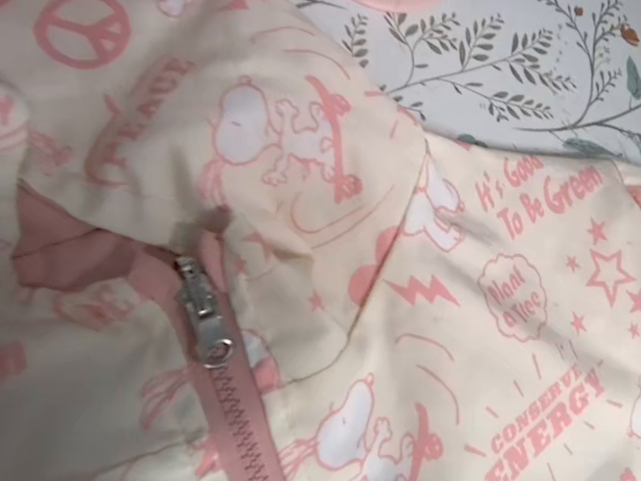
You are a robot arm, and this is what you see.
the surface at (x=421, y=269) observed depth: 20.9 centimetres
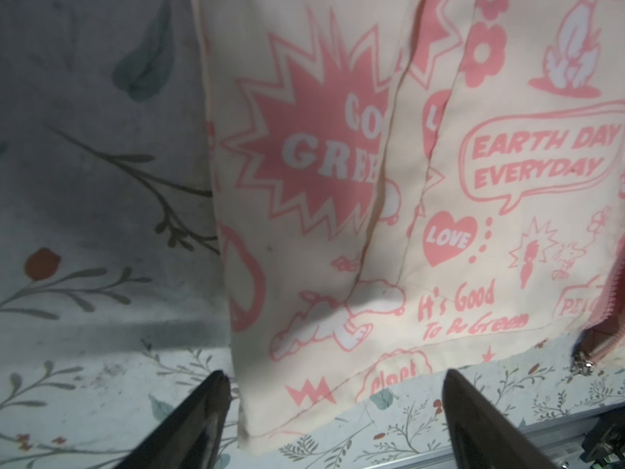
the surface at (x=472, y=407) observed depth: 7.2 centimetres
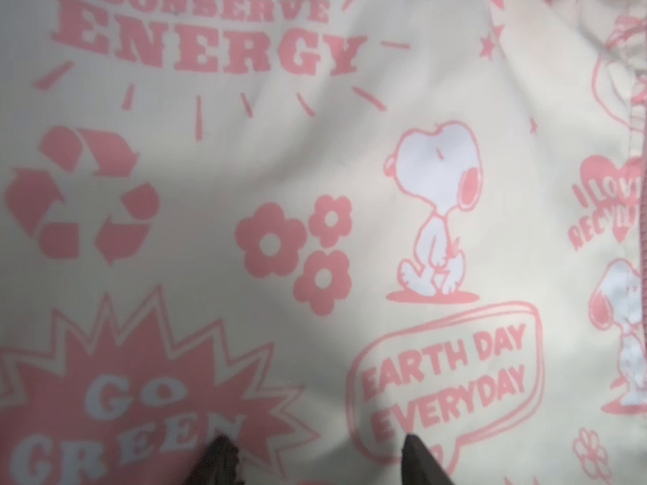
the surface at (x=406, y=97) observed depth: 10.2 centimetres
